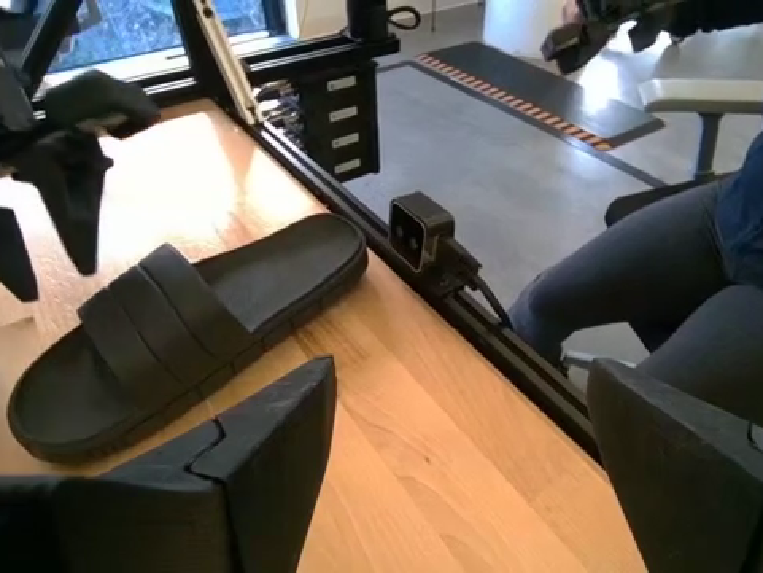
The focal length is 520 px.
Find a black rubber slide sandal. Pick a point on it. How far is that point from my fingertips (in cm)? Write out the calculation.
Where the fingertips would meet: pixel (467, 381), depth ≈ 11.0 cm
Black rubber slide sandal: pixel (183, 319), depth ≈ 29.0 cm
Forward = object depth − fingertip depth = 29.0 − 11.0 = 18.0 cm
Right of the fingertips ≈ -14.4 cm
Down from the fingertips ≈ -0.3 cm
Total distance = √(forward² + right² + down²) = √(18.0² + (-14.4)² + (-0.3)²) = 23.1 cm
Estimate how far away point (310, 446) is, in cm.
8.7
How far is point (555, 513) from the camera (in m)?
0.269
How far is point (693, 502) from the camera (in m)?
0.073
